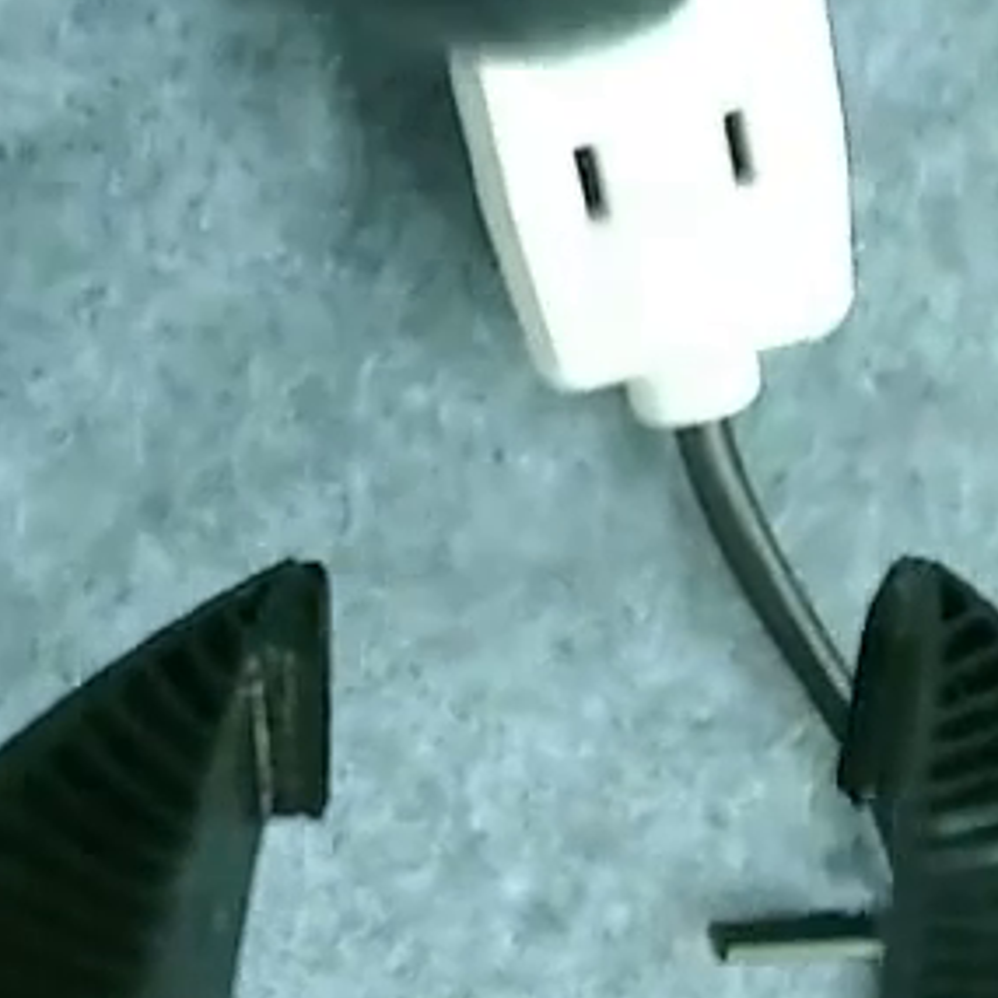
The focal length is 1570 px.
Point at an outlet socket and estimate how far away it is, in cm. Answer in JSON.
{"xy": [646, 82], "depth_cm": 12.2}
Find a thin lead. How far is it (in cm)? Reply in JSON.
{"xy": [765, 558], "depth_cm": 15.6}
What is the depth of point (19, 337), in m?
0.145
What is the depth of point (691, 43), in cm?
12.1
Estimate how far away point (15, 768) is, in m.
0.096
